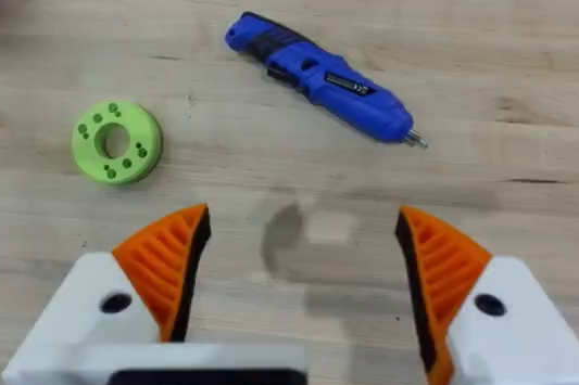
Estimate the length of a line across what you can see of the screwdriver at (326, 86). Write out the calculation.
True span ≈ 5.1 cm
Edge pixels: (316, 104), (343, 59)
Span in pixels = √((343 − 316)² + (104 − 59)²) = 52 px
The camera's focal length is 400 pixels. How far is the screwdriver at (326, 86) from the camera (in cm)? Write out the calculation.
Distance = focal length × true span / span in pixels = 400 × 5.1 / 52 = 39.2 cm
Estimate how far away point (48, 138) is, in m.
0.429
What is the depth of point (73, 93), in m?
0.431
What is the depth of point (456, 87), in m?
0.414
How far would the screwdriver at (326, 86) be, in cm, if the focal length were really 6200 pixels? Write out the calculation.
Distance = focal length × true span / span in pixels = 6200 × 5.1 / 52 = 608.1 cm
